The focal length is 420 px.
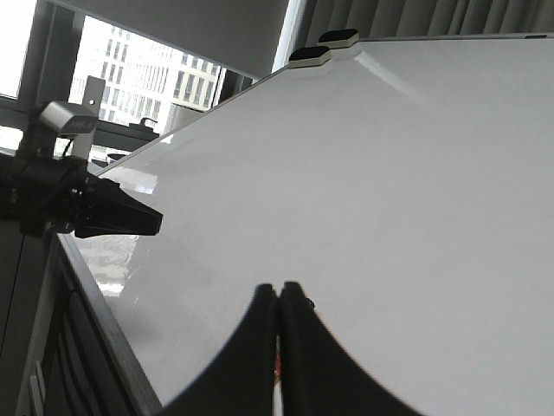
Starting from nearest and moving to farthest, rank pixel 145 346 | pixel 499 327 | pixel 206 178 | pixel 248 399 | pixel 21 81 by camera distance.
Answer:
1. pixel 248 399
2. pixel 499 327
3. pixel 145 346
4. pixel 206 178
5. pixel 21 81

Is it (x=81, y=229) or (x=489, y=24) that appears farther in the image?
(x=489, y=24)

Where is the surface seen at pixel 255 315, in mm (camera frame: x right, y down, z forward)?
(-5, 25, 93)

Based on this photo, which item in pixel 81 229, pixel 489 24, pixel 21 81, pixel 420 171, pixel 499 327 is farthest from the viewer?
pixel 21 81

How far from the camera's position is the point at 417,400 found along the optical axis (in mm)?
332

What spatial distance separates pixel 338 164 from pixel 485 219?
0.790ft

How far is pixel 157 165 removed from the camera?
2.899ft

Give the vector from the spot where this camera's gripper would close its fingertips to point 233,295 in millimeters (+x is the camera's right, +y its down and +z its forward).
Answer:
(-55, 79, 371)

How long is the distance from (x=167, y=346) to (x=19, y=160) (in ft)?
0.77

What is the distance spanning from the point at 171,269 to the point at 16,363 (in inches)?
28.79

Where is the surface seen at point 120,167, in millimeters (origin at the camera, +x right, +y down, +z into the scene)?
(-354, -70, 944)

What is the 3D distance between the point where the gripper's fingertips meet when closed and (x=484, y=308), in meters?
0.32

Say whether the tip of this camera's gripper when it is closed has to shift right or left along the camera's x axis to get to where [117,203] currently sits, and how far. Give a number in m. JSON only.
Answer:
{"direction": "left", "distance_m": 0.154}

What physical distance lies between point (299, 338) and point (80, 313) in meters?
0.61

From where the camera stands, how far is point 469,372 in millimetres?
337

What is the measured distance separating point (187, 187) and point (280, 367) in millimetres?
686

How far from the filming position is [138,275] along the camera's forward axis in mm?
584

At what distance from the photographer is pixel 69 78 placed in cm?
164.5

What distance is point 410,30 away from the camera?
1556 mm

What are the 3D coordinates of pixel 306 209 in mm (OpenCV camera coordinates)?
(36, 14, 577)

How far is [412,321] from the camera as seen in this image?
1.268 feet

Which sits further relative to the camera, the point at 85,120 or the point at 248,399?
the point at 85,120

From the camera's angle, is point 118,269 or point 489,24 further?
point 489,24

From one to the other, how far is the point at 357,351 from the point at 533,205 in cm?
24.7

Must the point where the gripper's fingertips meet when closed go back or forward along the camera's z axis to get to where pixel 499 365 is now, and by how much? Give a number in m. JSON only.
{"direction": "forward", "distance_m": 0.216}

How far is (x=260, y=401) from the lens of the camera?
6.4 centimetres

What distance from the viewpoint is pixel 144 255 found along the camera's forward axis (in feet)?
2.04
